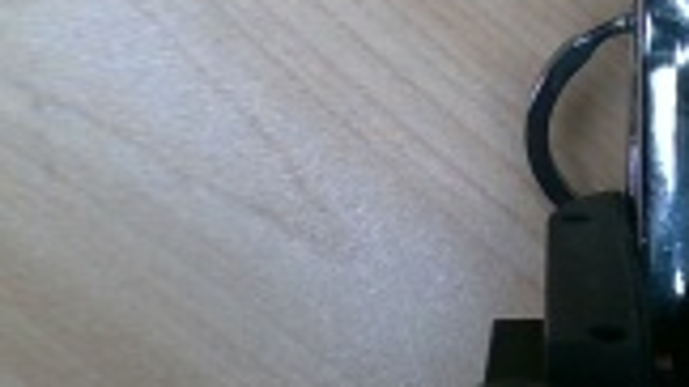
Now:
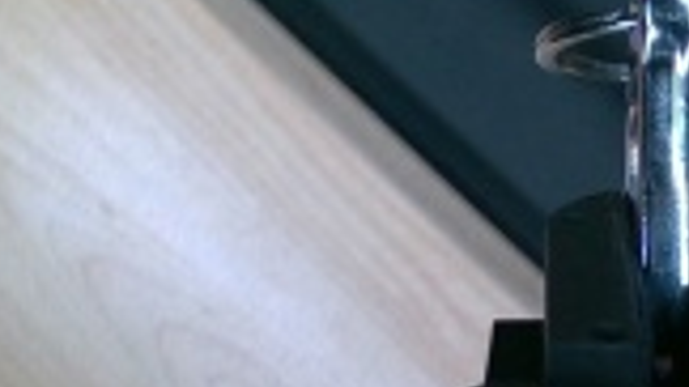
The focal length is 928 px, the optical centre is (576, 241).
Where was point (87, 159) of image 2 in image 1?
out of view
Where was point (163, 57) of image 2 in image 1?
out of view
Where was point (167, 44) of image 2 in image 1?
out of view
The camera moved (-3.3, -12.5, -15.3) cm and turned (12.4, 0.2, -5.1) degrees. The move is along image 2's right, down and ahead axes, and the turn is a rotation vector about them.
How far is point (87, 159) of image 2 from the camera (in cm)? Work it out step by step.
Same point in image 1: out of view, so can't triangulate
Depth by eye ≈ 26.9 cm
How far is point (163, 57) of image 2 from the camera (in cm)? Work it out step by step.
Same point in image 1: out of view, so can't triangulate
Depth by eye ≈ 26.8 cm
